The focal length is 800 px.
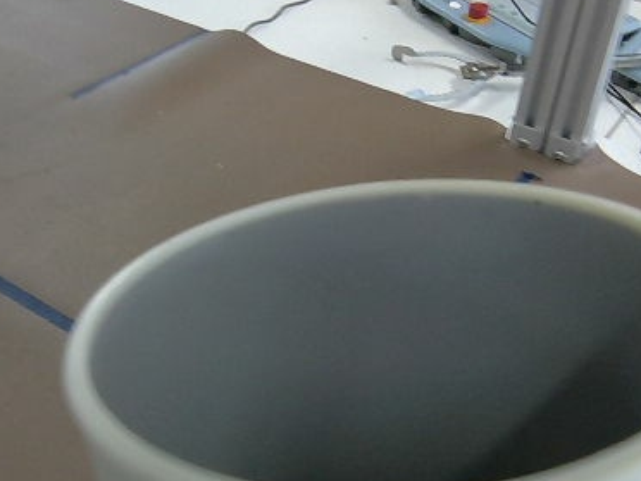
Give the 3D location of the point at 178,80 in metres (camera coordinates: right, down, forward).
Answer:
(-0.137, -0.155, 0.768)

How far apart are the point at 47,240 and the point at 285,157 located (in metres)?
0.204

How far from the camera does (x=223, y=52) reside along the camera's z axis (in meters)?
0.818

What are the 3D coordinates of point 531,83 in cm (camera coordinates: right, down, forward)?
(17.3, -12.8, 64.6)

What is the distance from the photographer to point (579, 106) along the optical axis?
63.1cm

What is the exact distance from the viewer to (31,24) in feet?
2.806

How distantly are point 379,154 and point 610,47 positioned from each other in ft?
0.662

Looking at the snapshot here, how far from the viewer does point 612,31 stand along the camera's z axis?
589mm

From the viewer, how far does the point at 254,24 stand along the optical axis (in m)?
1.127

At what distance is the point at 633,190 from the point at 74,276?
0.437 metres

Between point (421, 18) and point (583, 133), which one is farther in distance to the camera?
point (421, 18)

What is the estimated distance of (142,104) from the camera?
0.730 m

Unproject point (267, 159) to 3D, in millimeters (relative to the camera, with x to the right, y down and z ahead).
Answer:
(-44, -68, 666)

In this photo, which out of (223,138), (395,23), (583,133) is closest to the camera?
(583,133)

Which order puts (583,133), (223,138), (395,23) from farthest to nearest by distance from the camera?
1. (395,23)
2. (223,138)
3. (583,133)

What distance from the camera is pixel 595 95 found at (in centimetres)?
62.2

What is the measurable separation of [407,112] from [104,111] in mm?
276

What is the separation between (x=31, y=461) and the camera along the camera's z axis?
42.7cm

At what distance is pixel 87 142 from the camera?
2.220ft

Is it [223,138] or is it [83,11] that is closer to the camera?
[223,138]

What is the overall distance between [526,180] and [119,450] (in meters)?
0.556

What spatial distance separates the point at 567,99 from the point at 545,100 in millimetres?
18

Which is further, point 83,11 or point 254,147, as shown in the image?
point 83,11
